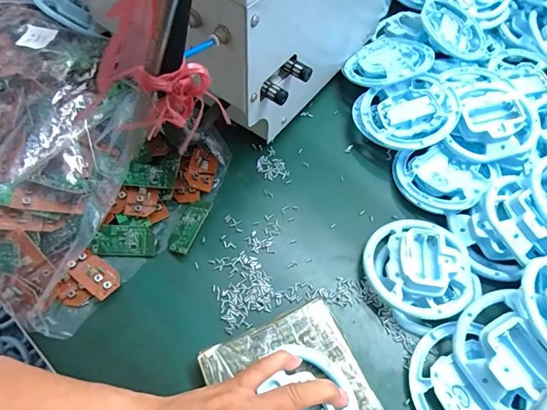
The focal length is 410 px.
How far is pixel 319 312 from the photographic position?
1.172 ft

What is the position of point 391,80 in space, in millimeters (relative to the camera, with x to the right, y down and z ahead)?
(139, -146, 477)

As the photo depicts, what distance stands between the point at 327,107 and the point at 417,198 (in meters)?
0.167

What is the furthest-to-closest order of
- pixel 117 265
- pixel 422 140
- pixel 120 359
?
pixel 422 140, pixel 117 265, pixel 120 359

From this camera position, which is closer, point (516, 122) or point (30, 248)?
point (30, 248)

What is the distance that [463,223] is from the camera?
41.7 centimetres

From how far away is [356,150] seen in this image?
0.483 meters

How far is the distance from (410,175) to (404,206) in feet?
0.116

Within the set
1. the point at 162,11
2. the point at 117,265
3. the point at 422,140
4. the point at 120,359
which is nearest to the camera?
the point at 162,11

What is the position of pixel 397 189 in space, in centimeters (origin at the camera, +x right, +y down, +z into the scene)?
(14.0, -1.7, 45.8)

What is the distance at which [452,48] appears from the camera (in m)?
0.519

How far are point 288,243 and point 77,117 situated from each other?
0.246 meters

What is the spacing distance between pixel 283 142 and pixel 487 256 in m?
0.249

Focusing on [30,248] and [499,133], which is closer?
[30,248]

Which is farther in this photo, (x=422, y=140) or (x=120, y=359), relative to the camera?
(x=422, y=140)

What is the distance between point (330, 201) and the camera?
447 mm

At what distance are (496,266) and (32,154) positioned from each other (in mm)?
461

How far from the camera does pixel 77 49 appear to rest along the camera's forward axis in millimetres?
440

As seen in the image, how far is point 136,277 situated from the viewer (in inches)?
15.32

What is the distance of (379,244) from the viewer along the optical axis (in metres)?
0.413

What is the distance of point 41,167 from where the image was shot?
385mm

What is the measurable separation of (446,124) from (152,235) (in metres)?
0.334

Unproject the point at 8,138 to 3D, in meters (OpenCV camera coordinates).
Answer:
(-0.257, -0.065, 0.394)
